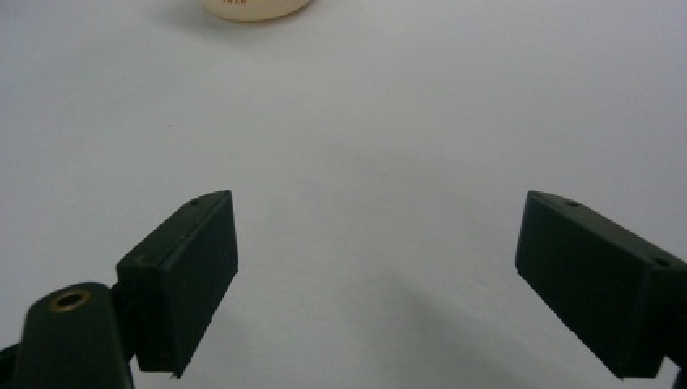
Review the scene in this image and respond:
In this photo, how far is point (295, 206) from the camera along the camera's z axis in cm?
16.5

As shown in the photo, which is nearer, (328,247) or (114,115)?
(328,247)

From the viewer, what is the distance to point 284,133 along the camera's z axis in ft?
0.64

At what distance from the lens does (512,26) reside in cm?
24.5

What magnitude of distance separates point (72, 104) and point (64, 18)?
0.13 meters

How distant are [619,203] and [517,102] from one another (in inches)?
2.93

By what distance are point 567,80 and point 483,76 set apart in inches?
1.93

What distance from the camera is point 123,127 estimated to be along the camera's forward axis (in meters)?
0.20

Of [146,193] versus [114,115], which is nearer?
[146,193]

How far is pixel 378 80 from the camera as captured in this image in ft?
0.71

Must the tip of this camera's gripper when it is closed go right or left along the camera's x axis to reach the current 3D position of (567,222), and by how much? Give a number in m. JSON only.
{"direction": "right", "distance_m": 0.042}

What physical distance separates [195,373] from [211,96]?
6.18 inches

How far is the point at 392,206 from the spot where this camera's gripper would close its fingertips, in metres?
0.05

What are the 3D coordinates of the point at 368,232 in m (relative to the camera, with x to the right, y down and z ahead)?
(0.011, 0.017, 0.156)

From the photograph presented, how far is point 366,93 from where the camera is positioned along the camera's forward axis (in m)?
0.21

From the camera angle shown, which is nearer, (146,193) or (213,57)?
(146,193)

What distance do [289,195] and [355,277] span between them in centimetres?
5.2

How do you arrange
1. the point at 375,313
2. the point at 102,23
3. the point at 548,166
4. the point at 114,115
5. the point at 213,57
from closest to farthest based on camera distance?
the point at 375,313, the point at 548,166, the point at 114,115, the point at 213,57, the point at 102,23

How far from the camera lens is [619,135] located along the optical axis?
18.2cm

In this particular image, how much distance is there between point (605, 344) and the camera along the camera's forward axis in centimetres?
7.0

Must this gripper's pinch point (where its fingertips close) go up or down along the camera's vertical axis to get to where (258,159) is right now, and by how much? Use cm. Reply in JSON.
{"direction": "up", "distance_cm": 2.4}

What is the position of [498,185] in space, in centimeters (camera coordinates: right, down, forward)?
(7.4, -0.4, 16.7)

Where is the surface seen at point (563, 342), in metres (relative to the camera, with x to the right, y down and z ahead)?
(0.080, 0.054, 0.126)

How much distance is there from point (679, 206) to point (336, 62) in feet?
0.64

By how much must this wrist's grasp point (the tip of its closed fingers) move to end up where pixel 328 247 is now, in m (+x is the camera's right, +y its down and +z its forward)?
(-0.015, 0.016, 0.040)

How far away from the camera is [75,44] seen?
262mm

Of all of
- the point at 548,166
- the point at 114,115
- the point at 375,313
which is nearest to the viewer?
the point at 375,313
